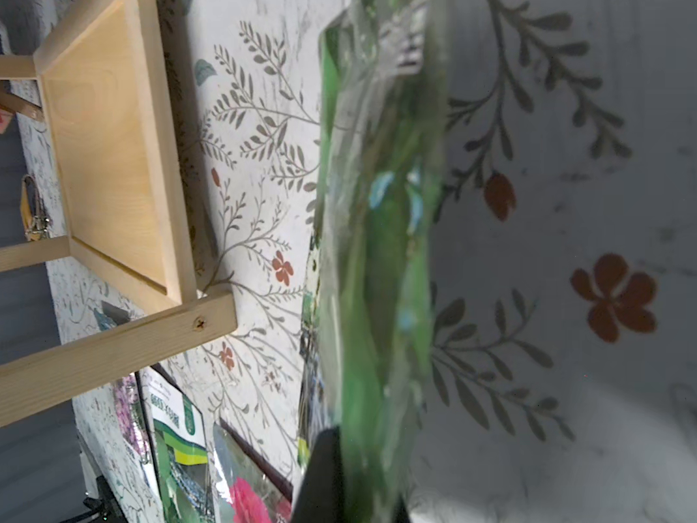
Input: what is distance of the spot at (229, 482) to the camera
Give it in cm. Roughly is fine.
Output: Depth: 29 cm.
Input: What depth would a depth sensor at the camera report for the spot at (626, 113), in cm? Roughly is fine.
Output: Its depth is about 8 cm.
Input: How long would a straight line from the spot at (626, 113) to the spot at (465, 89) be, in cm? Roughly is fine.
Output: About 4 cm apart.
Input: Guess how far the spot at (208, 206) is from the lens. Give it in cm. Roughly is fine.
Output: It's 23 cm away.
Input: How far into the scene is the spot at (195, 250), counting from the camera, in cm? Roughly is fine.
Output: 26 cm.
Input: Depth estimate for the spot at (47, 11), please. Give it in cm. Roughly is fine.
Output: Somewhere near 43 cm.
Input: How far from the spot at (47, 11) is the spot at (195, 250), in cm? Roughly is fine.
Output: 36 cm or so.
